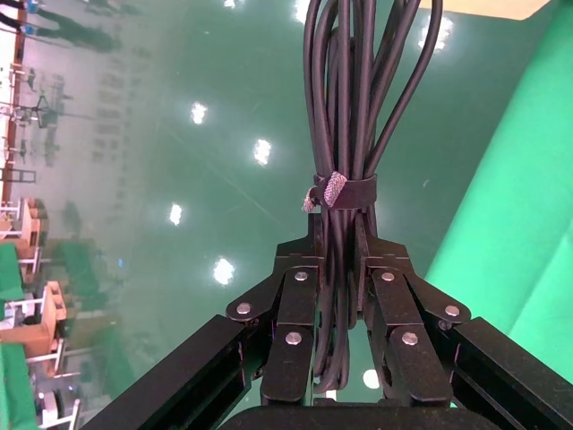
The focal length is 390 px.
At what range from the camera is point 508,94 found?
0.418 m

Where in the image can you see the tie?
(345,190)

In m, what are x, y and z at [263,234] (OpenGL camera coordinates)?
(-0.044, -0.039, -0.785)

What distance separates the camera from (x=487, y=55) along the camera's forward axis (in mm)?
435

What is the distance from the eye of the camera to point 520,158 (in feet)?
1.348

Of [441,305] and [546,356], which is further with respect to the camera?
[546,356]

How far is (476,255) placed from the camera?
0.450m

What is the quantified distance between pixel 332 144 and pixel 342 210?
0.025 metres

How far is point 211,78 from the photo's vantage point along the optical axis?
0.927 meters

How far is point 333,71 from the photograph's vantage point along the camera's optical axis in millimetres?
134

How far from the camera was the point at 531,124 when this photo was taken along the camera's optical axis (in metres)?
0.402

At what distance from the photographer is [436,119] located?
485 mm

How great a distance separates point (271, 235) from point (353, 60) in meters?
0.639

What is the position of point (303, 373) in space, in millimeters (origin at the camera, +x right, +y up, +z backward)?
(4, -35, -86)

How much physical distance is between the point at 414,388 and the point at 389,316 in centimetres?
2.5

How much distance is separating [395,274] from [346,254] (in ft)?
0.099

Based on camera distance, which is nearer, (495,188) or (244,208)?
(495,188)

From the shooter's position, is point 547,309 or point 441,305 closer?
point 441,305
